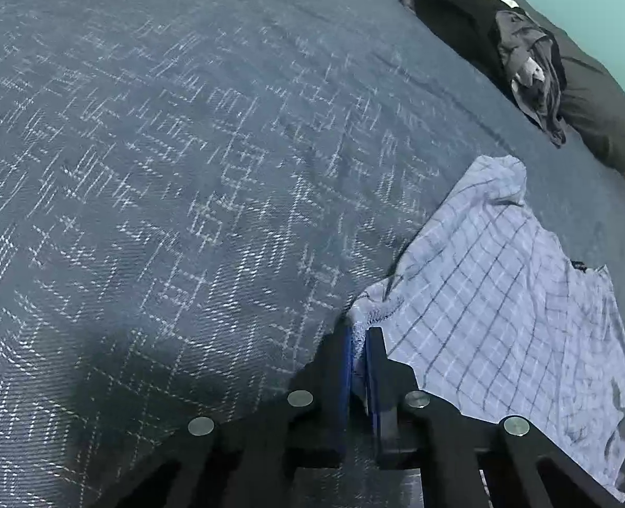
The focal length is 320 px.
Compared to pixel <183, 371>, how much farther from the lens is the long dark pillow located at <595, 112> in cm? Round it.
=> 54
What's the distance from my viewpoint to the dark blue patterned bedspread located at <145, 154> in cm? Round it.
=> 12
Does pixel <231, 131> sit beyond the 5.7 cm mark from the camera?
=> yes
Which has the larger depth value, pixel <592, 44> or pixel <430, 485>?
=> pixel <592, 44>
